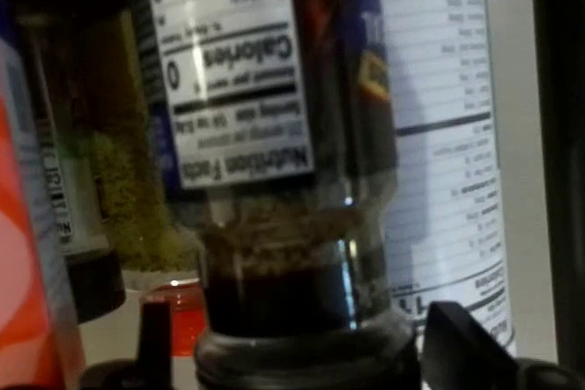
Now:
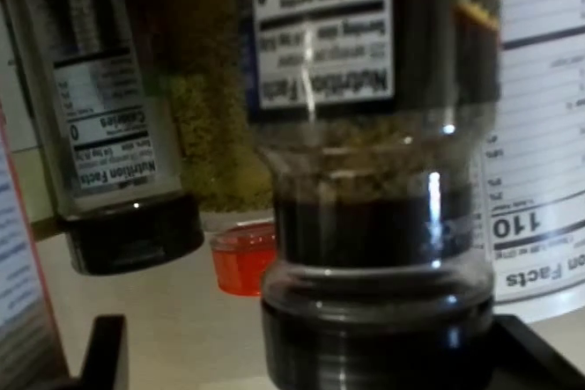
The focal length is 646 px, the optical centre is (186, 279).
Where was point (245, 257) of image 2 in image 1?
[174, 316]
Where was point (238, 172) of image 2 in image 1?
[162, 233]
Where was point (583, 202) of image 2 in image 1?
[473, 287]
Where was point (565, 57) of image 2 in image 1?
[449, 146]
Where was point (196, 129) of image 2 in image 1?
[122, 190]
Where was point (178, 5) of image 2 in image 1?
[104, 71]
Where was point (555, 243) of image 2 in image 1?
hidden
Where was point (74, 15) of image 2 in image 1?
out of view
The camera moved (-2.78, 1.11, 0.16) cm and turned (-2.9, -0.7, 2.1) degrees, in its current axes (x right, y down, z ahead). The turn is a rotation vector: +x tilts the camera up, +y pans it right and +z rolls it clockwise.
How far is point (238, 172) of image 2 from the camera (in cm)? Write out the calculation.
Match in image 1: (162, 233)
Lens distortion: small
Corrected for the turn = (162, 233) rotated by (2.9, 0.7, -2.1) degrees = (168, 201)
Parallax in x = 168 - 238 = -70 px
Pixels from centre = 168 - 186 = -18 px
Depth = (focal length × move right - pixels from centre × move ahead) / parallax = (646 × (-2.78) - (-18) × 0.16) / (-70) = (-1795.88 - (-2.88)) / (-70) = -1793 / (-70) = 25.6 cm
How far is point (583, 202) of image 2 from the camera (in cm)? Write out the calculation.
Match in image 1: (473, 287)
Lens distortion: small
Corrected for the turn = (473, 287) rotated by (2.9, 0.7, -2.1) degrees = (482, 244)
Parallax in x = 482 - 583 = -101 px
Pixels from centre = 482 - 186 = 296 px
Depth = (focal length × move right - pixels from centre × move ahead) / parallax = (646 × (-2.78) - 296 × 0.16) / (-101) = (-1795.88 - 47.36) / (-101) = -1843.24 / (-101) = 18.2 cm
